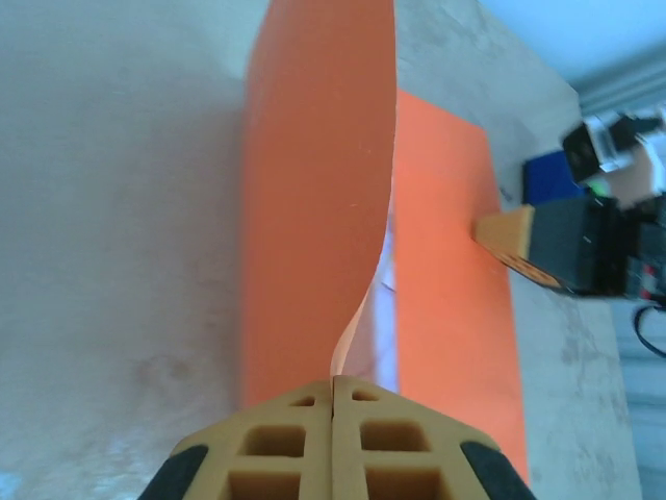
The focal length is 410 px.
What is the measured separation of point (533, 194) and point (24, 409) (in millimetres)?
527

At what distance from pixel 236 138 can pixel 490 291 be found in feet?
0.673

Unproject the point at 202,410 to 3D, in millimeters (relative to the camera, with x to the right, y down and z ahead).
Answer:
(-68, 88, 217)

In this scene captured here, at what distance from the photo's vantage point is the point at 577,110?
0.725 m

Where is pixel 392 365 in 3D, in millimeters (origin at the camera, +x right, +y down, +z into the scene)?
(34, 63, 216)

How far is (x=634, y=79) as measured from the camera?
0.739 m

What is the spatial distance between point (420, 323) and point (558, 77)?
65.7 centimetres

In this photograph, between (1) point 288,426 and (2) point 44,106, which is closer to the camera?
(1) point 288,426

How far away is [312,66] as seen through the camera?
12.6cm

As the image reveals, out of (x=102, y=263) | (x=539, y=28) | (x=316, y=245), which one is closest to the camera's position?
(x=316, y=245)

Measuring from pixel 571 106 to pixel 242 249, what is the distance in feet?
2.325

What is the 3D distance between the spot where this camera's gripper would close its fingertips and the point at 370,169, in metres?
0.053

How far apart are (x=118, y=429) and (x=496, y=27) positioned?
0.635 m

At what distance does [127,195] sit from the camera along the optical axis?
0.212 metres

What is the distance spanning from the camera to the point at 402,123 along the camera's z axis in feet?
0.867

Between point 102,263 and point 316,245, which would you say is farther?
point 102,263

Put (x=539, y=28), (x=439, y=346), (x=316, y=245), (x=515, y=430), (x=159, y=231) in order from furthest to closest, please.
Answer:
(x=539, y=28), (x=515, y=430), (x=439, y=346), (x=159, y=231), (x=316, y=245)

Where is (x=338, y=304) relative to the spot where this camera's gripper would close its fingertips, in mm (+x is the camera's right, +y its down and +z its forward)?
(2, -19, 11)

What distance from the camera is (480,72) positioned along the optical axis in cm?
50.2

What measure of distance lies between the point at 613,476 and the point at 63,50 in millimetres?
746

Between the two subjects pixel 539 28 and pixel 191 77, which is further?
pixel 539 28

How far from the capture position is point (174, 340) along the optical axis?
0.214 meters

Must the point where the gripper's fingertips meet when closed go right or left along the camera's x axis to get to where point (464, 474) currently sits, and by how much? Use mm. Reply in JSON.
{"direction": "right", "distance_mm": 18}

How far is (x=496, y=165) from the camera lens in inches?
19.10

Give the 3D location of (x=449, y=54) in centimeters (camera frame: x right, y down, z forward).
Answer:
(13.7, -21.9, 45.9)

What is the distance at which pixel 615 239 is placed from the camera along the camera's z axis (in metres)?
0.252

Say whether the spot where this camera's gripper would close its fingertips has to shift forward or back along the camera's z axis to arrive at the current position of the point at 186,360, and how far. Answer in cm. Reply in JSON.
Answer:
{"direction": "forward", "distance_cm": 12.3}
